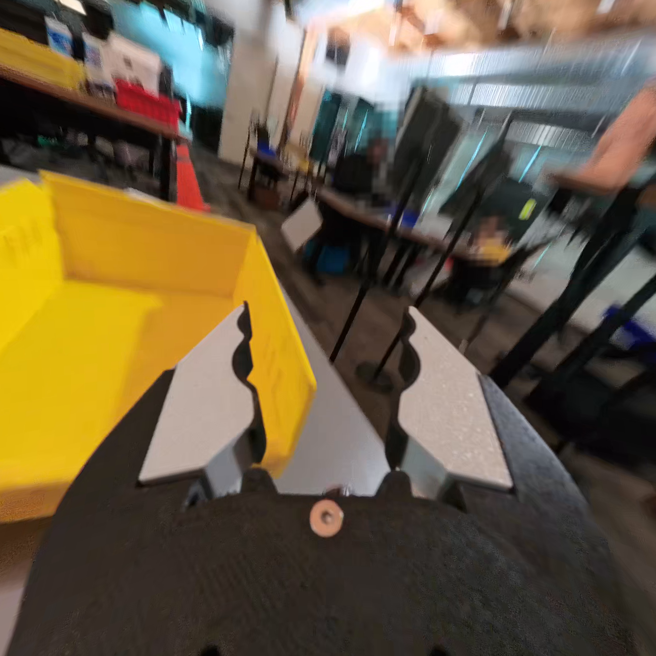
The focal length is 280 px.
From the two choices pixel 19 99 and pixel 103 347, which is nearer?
pixel 103 347

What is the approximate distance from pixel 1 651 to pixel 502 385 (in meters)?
1.504

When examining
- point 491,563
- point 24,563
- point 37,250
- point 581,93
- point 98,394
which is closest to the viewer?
point 491,563

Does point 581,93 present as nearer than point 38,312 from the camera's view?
No

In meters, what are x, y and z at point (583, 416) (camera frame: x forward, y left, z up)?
(1.035, -0.959, -0.333)

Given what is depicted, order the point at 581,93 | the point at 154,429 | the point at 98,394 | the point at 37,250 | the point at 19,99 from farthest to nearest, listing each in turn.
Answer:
1. the point at 581,93
2. the point at 19,99
3. the point at 37,250
4. the point at 98,394
5. the point at 154,429

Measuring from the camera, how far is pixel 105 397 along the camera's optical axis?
0.718 feet

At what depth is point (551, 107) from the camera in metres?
4.130

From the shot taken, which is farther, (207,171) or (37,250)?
(207,171)

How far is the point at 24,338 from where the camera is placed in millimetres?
232

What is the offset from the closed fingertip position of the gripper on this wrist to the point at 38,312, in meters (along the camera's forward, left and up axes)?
(0.107, 0.273, 0.000)

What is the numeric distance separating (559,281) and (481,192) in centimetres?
448.9

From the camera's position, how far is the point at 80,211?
283mm

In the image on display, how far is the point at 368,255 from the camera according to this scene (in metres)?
3.016

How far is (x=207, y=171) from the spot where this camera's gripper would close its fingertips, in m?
5.855

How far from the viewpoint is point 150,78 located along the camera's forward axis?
5.135 feet

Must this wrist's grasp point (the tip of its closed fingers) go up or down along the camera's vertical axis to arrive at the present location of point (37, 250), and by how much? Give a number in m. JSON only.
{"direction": "up", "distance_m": 0.057}

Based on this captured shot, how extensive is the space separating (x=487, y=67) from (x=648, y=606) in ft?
19.787

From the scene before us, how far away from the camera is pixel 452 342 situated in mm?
2611

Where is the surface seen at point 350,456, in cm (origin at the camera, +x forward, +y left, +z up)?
(26.4, -2.1, -12.3)

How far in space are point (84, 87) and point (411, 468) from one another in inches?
82.78

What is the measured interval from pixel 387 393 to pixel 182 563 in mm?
1630

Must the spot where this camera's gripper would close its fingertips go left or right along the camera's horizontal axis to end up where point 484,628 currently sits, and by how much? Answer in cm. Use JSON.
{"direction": "right", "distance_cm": 2.2}

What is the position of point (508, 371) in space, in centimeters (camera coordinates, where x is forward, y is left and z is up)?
(125.0, -82.2, -19.6)

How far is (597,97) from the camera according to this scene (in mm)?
3630

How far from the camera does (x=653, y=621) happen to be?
3.433ft

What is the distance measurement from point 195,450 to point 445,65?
6757 mm
